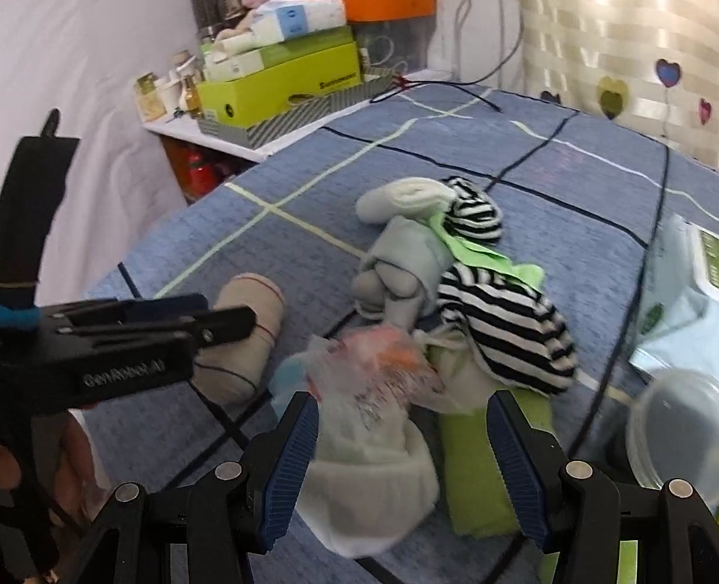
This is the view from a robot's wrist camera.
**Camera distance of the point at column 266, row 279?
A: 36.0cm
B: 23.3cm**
B

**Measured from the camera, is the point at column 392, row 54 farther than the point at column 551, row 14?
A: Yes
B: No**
A

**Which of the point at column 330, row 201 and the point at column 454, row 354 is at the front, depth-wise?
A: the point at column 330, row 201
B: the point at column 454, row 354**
B

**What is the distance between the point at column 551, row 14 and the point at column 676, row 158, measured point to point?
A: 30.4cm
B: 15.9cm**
A

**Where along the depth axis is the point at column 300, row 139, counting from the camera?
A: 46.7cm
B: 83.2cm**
A

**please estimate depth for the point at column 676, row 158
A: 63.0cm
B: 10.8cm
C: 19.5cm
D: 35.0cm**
D

